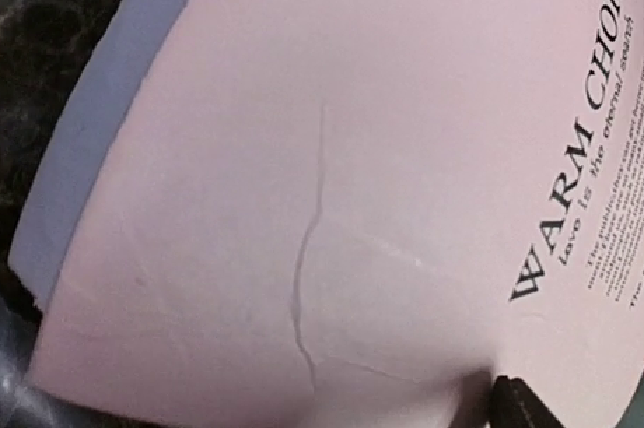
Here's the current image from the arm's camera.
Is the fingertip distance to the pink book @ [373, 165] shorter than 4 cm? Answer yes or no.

No

